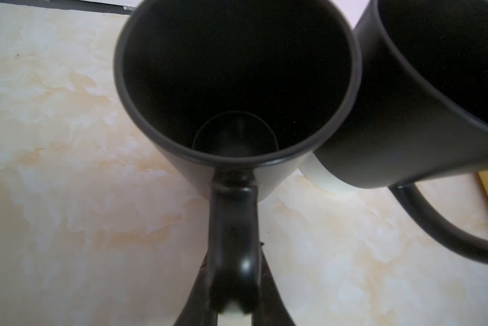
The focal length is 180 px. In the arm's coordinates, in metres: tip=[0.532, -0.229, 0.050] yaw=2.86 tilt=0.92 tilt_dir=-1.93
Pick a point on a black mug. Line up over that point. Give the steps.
Black mug: at (411, 135)
Where the gripper would land: (224, 257)
Error right in the image ≈ 0.067 m
Error up in the image ≈ 0.042 m
Image right, in the arm's axes = (cos(yaw), sin(yaw)) = (cos(2.86), sin(2.86)) = (-0.961, 0.278)
Image up, in the arm's axes = (-sin(yaw), cos(yaw)) = (-0.278, -0.961)
Move = error right · image right + error up · image up = 0.067 · (-0.961, 0.278) + 0.042 · (-0.278, -0.961) = (-0.076, -0.022) m
Target = tip + move = (0.532, -0.229) + (-0.076, -0.022) = (0.456, -0.251) m
Distance to move = √((-0.076)² + (-0.022)²) = 0.079 m
Lined up before the move (within 0.02 m)? 0.079 ≥ 0.02, so no
